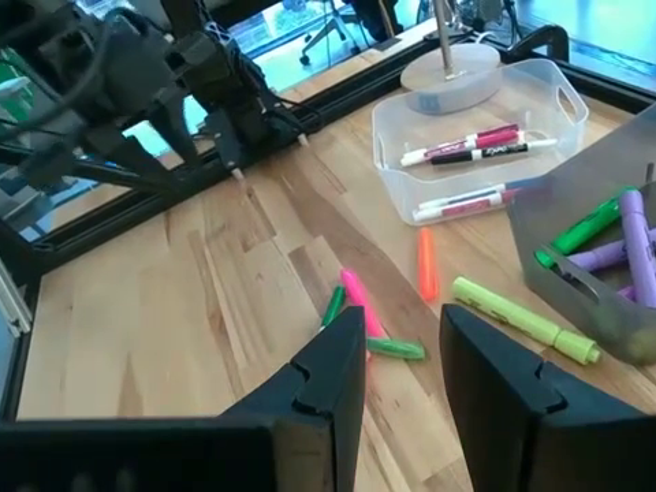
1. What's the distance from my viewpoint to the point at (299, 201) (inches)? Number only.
22.2
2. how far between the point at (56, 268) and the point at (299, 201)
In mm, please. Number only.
370
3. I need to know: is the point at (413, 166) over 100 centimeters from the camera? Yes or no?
no
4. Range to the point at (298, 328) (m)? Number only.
0.422
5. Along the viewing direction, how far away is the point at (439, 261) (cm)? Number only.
41.6
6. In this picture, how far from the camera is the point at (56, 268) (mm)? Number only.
654
